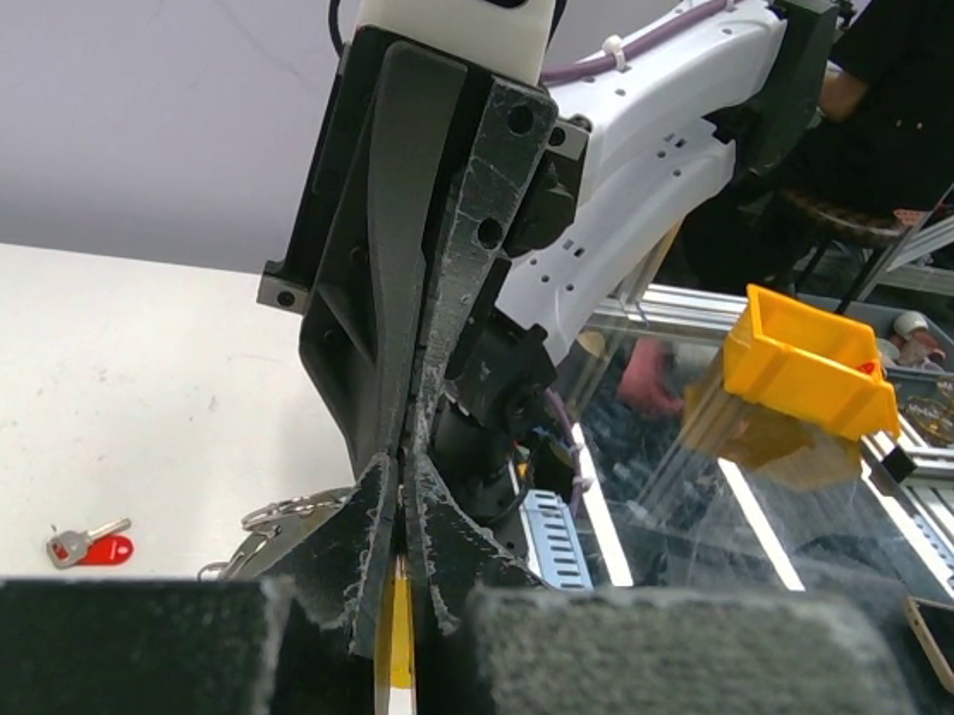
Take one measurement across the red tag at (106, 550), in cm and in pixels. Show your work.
Real size ≈ 2.8 cm
Edges: (88, 550), (133, 550)
Apparent size = 133 − 88 = 45 px
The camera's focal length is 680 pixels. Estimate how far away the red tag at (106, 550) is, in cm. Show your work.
Distance = focal length × real size ÷ apparent size = 680 × 2.8 ÷ 45 = 42.3 cm
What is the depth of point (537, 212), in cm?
22.5
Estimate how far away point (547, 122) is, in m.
0.190
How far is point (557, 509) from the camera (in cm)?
55.6
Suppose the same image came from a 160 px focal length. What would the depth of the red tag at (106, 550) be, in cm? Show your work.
Distance = focal length × real size ÷ apparent size = 160 × 2.8 ÷ 45 = 10.0 cm
